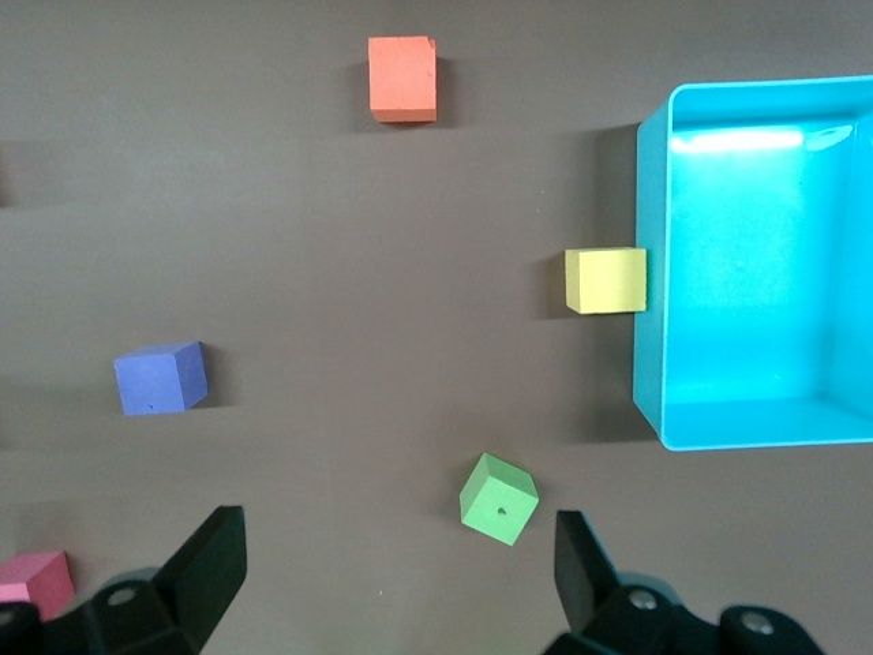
I'd like to know the width of the green cube. Measure in m.
0.080 m
